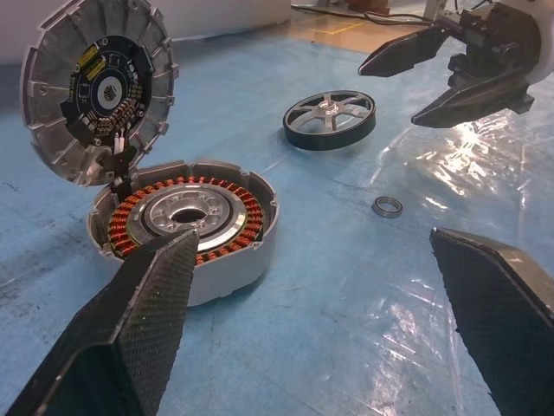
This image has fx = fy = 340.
### please estimate depth for pixel (346,215)
(Unit: cm) Just the number.
22.1

### What's the as-the-crow-flies distance from pixel (346,215) to pixel (145,230) in cm? Just the number.
12.3

### What's the camera's distance to pixel (131,217) in cm? Just the number.
16.5

### Is pixel (140,391) more remote from the camera than pixel (403,185)?
no

### Give me the range from the camera to pixel (108,139). (Unit: cm) Just the number.
16.6

### What's the distance to pixel (145,230) from the camera position in cm? Just the number.
15.8

### What's the range from the camera to pixel (499,189) in cm? Just the number.
25.5

